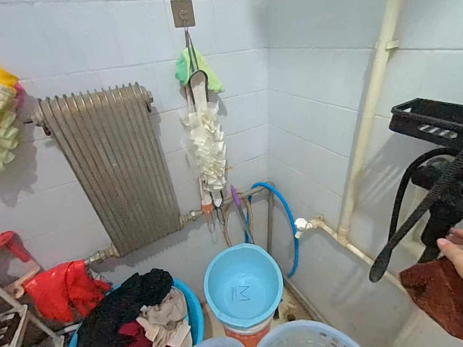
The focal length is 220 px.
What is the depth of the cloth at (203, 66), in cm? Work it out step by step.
Opposite edges: (185, 48), (216, 93)
Physical size ≈ 17.3 cm
Size in the image = √((216 − 185)² + (93 − 48)²) = 55 px
Depth = focal length × physical size ÷ size in the image = 220 × 17.3 ÷ 55 = 69.2 cm
